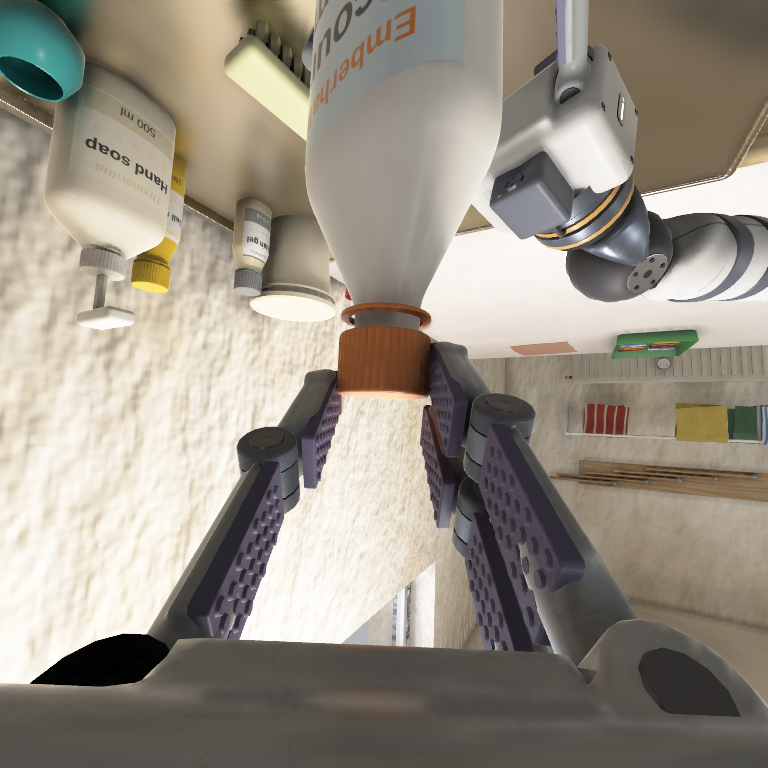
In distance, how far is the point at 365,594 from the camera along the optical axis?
0.890m

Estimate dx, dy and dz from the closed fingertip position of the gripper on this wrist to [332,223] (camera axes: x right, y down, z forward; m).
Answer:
(-0.019, -0.073, 0.012)

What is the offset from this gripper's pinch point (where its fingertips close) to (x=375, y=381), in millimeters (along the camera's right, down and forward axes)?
(-2, -12, -9)

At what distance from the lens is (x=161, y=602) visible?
1.517 ft

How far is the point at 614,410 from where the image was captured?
2.009 meters

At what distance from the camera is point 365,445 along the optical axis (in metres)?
0.901

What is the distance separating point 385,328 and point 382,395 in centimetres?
2.6

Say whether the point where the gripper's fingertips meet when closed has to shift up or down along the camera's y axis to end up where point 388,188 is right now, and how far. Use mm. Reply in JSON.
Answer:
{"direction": "up", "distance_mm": 75}

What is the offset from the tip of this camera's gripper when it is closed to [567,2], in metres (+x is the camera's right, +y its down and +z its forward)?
(0.075, -0.166, 0.021)

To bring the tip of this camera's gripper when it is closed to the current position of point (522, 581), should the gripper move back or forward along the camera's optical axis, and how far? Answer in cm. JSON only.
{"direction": "back", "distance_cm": 7.0}

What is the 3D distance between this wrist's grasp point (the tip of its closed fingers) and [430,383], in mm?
20

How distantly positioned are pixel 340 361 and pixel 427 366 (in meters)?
0.031

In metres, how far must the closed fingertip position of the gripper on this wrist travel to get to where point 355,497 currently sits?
0.773

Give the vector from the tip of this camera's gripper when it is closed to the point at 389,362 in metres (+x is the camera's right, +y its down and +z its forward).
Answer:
(0.002, -0.018, -0.008)

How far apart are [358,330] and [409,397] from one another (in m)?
0.032

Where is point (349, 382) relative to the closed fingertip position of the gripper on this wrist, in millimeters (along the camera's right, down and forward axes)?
(-11, -12, -4)

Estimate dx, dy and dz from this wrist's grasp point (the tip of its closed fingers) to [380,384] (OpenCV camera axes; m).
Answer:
(-0.001, -0.011, -0.009)

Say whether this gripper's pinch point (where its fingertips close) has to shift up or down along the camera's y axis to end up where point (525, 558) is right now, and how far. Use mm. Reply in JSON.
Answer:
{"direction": "down", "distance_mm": 17}

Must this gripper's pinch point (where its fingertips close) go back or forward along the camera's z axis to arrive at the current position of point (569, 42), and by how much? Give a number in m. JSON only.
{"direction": "forward", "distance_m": 0.033}

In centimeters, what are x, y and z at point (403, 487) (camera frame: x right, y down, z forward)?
(5.7, 30.3, 108.6)
